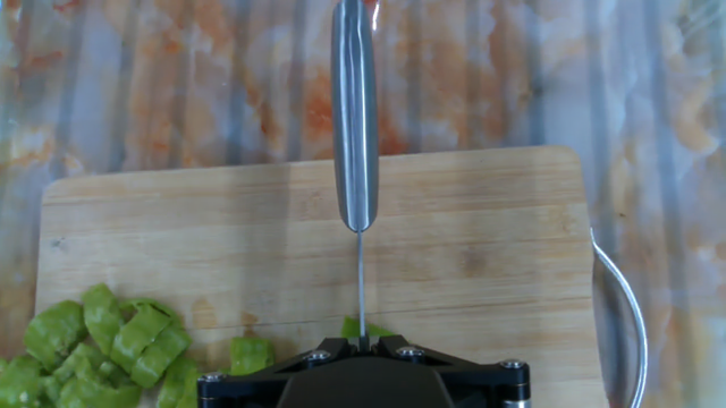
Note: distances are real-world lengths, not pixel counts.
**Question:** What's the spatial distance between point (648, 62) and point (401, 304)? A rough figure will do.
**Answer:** 23 cm

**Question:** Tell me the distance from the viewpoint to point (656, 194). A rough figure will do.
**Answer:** 33 cm

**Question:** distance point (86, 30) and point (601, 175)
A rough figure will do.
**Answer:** 37 cm

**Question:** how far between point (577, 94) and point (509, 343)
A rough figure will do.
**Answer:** 17 cm

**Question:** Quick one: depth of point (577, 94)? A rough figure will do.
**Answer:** 34 cm

